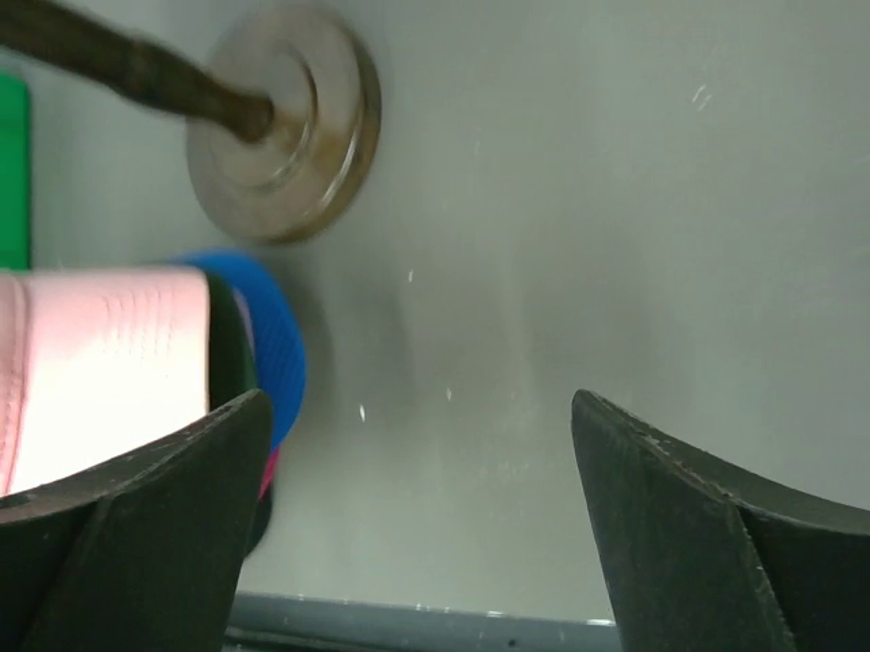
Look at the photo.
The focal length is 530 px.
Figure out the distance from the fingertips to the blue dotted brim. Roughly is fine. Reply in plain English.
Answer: Straight-line range from the fingertips to the blue dotted brim: 14 cm.
